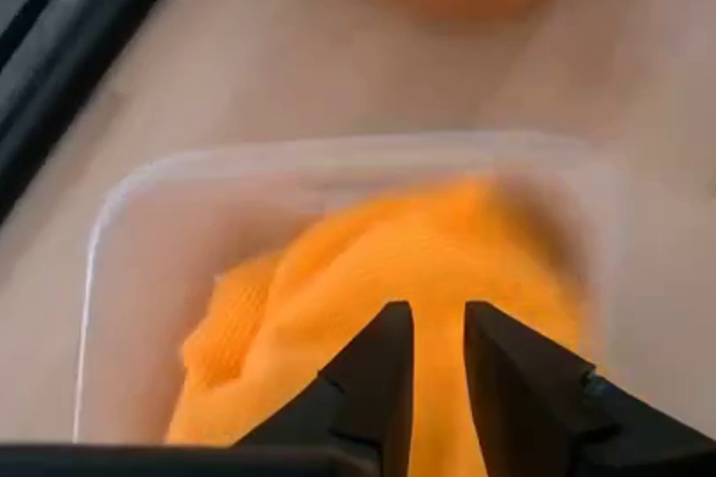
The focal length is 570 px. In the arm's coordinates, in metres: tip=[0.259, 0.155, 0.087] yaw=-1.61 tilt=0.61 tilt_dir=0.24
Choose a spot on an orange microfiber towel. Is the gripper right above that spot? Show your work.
Orange microfiber towel: pixel (437, 248)
Where the gripper would land: (451, 346)
Error right in the image ~ -0.003 m
Error up in the image ~ 0.026 m
Image right, in the arm's axes = (cos(yaw), sin(yaw)) = (cos(-1.61), sin(-1.61)) = (-0.039, -0.999)
Image up, in the arm's axes = (-sin(yaw), cos(yaw)) = (0.999, -0.039)
Move = error right * image right + error up * image up = -0.003 * (-0.039, -0.999) + 0.026 * (0.999, -0.039) = (0.026, 0.002) m
New position = tip + move = (0.259, 0.155) + (0.026, 0.002) = (0.285, 0.157) m
Distance to move = sqrt(0.026**2 + 0.002**2) = 0.026 m
Lined up (within 0.02 m)? 0.026 >= 0.02, so no
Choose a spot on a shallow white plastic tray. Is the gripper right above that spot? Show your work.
Shallow white plastic tray: pixel (214, 206)
Where the gripper would land: (451, 346)
Error right in the image ~ -0.106 m
Error up in the image ~ 0.064 m
Image right, in the arm's axes = (cos(yaw), sin(yaw)) = (cos(-1.61), sin(-1.61)) = (-0.039, -0.999)
Image up, in the arm's axes = (-sin(yaw), cos(yaw)) = (0.999, -0.039)
Move = error right * image right + error up * image up = -0.106 * (-0.039, -0.999) + 0.064 * (0.999, -0.039) = (0.068, 0.103) m
New position = tip + move = (0.259, 0.155) + (0.068, 0.103) = (0.327, 0.258) m
Distance to move = sqrt(0.068**2 + 0.103**2) = 0.123 m
Lined up (within 0.02 m)? 0.123 >= 0.02, so no
